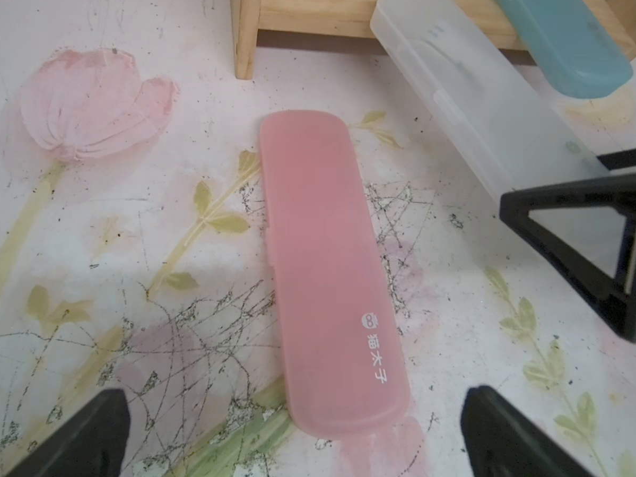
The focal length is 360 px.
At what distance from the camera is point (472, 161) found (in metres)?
0.23

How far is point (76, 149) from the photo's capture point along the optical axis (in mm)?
243

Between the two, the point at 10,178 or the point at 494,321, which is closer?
the point at 10,178

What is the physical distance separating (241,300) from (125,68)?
207mm

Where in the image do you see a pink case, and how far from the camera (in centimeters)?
[323,254], 24.5 centimeters

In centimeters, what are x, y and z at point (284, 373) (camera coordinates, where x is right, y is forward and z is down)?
(-2.2, 22.7, 7.7)

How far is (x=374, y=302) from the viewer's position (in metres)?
0.24

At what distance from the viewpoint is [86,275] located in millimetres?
217

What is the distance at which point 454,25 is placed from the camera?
0.26 metres

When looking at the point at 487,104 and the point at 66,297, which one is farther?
the point at 487,104

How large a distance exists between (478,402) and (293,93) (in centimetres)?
27.7

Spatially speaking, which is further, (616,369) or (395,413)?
(616,369)

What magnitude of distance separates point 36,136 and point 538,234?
12.89 inches

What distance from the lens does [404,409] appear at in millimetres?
222

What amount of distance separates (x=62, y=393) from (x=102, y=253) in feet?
0.25

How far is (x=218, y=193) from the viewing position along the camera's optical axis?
259mm

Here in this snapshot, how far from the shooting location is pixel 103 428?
0.08m

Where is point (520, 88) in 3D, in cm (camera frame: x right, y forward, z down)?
(13.8, 24.7, -9.7)
